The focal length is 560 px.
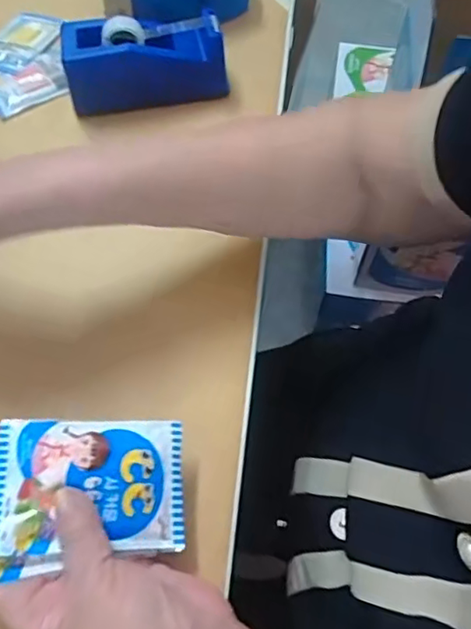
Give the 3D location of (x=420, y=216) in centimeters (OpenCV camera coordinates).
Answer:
(11.4, -6.2, 34.8)

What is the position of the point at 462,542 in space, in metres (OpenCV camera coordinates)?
(0.109, 0.107, 0.301)

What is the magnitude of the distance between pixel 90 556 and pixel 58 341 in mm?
161

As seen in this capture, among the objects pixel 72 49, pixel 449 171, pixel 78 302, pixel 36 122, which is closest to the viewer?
pixel 449 171

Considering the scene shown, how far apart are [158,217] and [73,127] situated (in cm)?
21.0

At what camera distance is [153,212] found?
0.340 meters

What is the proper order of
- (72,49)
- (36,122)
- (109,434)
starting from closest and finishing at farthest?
(109,434) → (72,49) → (36,122)

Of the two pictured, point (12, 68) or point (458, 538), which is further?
point (12, 68)

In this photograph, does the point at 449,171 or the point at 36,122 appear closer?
the point at 449,171

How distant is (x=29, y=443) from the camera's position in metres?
0.322

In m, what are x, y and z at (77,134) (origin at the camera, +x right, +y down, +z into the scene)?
(-0.144, -0.164, 0.482)

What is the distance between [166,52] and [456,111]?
287 millimetres

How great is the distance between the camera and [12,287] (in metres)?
0.402

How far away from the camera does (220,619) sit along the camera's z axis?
11.52 inches

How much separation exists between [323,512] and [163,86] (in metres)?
0.380

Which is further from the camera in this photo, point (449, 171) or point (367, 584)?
point (367, 584)

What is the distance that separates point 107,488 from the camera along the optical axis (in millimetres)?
323

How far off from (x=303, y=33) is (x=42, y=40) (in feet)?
1.435

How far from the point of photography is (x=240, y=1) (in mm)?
566

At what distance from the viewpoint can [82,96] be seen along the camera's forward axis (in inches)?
19.22

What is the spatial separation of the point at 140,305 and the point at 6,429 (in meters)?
0.132

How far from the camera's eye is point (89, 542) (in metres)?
0.297

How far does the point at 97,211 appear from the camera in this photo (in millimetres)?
324
